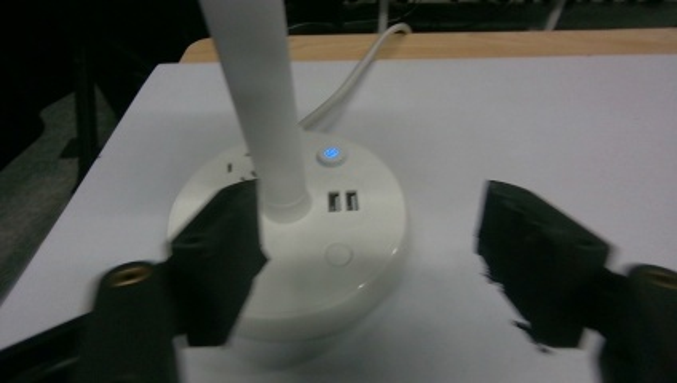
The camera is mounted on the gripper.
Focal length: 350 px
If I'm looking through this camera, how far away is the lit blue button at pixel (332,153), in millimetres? 195 millimetres
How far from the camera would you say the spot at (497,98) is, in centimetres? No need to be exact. 28 centimetres
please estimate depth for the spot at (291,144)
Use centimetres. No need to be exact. 14 centimetres
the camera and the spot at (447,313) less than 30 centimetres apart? Yep
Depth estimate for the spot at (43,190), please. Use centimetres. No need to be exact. 110 centimetres
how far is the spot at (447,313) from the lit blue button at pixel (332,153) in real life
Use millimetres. 102 millimetres
